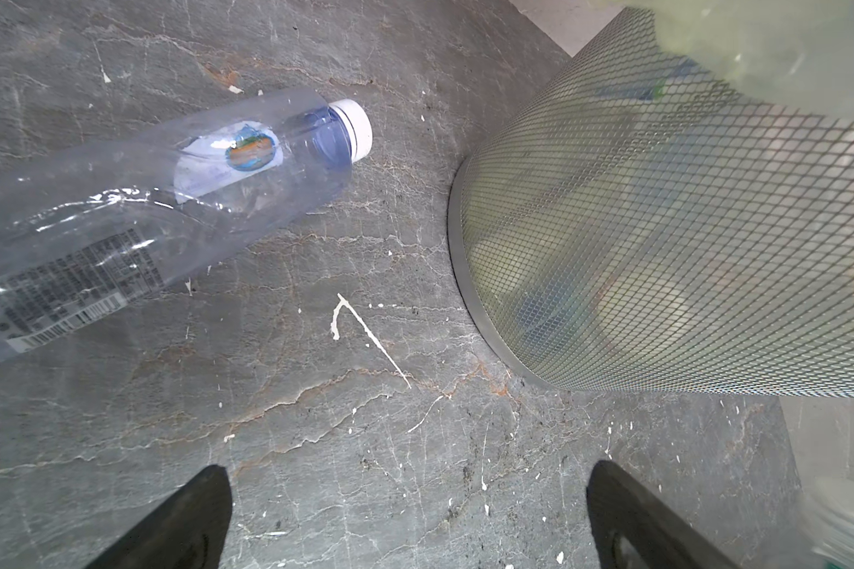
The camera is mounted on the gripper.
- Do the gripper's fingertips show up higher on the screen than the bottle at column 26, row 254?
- no
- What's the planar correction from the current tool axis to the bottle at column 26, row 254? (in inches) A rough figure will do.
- 5 in left, 2 in up
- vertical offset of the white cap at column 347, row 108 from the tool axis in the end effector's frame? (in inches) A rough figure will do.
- 3 in up
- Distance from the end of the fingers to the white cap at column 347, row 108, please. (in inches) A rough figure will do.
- 7 in
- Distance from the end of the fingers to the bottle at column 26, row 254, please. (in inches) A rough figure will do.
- 5 in
